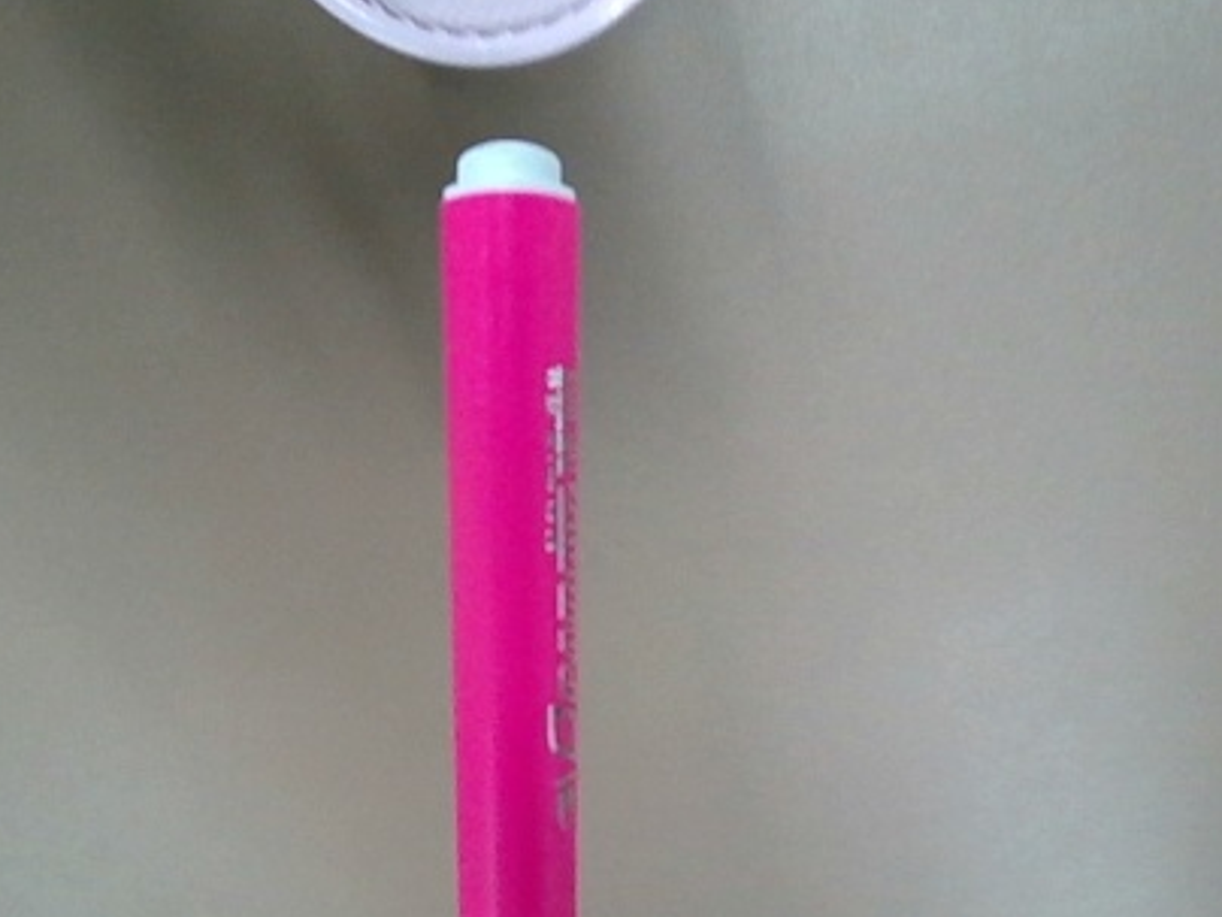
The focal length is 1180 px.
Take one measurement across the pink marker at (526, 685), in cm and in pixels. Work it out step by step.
Actual size ≈ 1.4 cm
Edge pixels: (455, 685), (576, 685)
Size in pixels = 576 - 455 = 121 px
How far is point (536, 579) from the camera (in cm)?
13.1
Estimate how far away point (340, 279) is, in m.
0.345
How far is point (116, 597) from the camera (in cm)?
42.6
